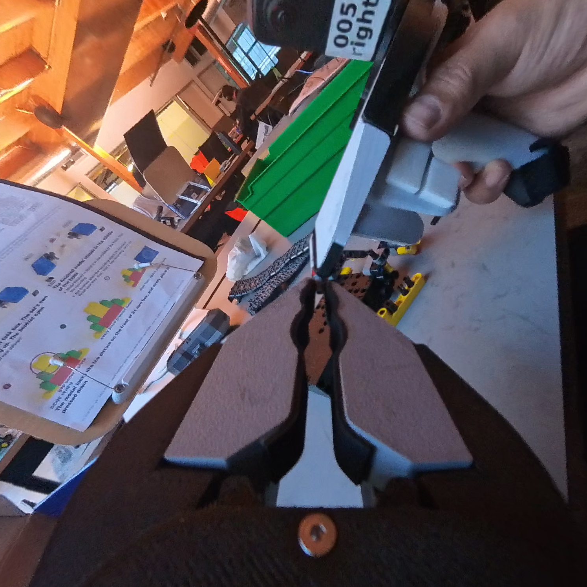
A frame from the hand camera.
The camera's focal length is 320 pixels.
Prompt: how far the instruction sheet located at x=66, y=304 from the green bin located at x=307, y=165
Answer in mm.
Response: 384 millimeters

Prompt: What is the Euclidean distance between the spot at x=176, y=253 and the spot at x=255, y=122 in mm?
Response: 3692 millimeters

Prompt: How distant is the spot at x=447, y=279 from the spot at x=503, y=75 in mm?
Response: 122 millimeters

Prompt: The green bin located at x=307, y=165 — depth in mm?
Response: 474 millimeters

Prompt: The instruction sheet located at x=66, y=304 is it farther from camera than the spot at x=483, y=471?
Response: Yes

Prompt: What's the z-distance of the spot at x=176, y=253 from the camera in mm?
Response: 540 millimeters

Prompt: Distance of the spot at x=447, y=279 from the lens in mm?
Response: 225 millimeters

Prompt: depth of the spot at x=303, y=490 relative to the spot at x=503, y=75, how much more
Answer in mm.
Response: 52 millimeters

